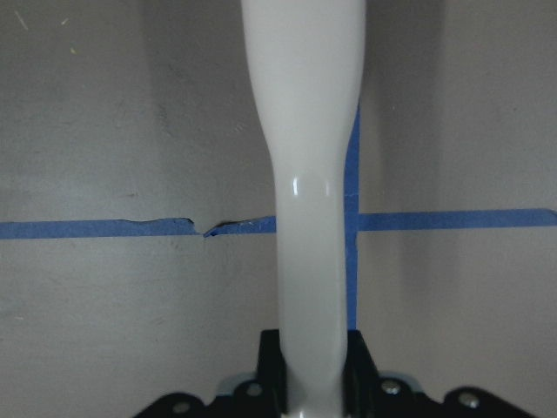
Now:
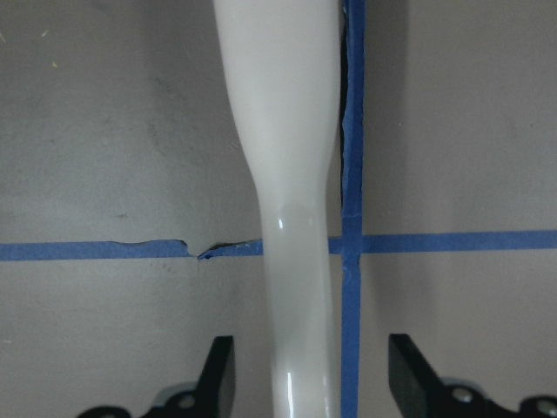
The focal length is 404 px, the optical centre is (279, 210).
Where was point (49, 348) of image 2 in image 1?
[59, 325]
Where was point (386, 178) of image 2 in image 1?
[381, 159]
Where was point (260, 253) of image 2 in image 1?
[264, 230]
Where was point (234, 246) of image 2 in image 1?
[238, 224]
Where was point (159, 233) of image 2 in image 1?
[168, 212]
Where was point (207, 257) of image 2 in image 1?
[213, 234]
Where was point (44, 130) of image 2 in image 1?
[61, 112]
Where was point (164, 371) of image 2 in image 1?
[169, 347]
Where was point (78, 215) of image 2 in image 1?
[91, 194]
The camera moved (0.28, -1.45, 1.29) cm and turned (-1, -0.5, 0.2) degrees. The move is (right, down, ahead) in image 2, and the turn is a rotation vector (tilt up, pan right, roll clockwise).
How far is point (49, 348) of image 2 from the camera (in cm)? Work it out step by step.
Same point in image 1: (59, 325)
Lens distortion: small
With the camera's turn undone = (59, 325) rotated by (1, 0.5, -0.2) degrees = (65, 318)
Parallax in y = 318 − 348 = -30 px
Pixels from centre = 318 − 210 = 108 px
Depth = (focal length × move down − pixels from centre × move ahead) ÷ parallax = (404 × (-1.45) − 108 × 1.29) ÷ (-30) = (-585.8 − 139.32) ÷ (-30) = -725.12 ÷ (-30) = 24.2 cm
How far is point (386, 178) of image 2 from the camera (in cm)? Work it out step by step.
Same point in image 1: (381, 159)
Lens distortion: small
With the camera's turn undone = (381, 159) rotated by (1, 0.5, -0.2) degrees = (385, 151)
Parallax in y = 151 − 178 = -27 px
Pixels from centre = 151 − 210 = -59 px
Depth = (focal length × move down − pixels from centre × move ahead) ÷ parallax = (404 × (-1.45) − (-59) × 1.29) ÷ (-27) = (-585.8 − (-76.11)) ÷ (-27) = -509.69 ÷ (-27) = 18.9 cm
